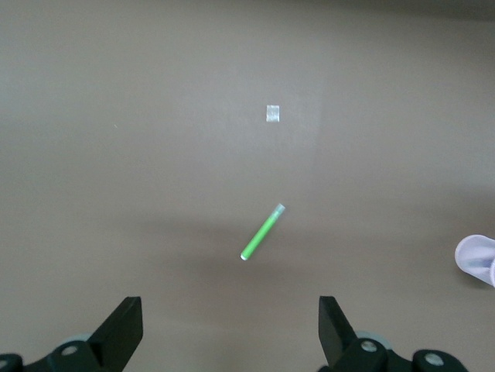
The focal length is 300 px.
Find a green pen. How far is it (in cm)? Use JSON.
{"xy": [271, 221], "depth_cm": 58.3}
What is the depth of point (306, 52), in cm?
55.6
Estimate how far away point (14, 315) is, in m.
0.609
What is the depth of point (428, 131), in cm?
57.2
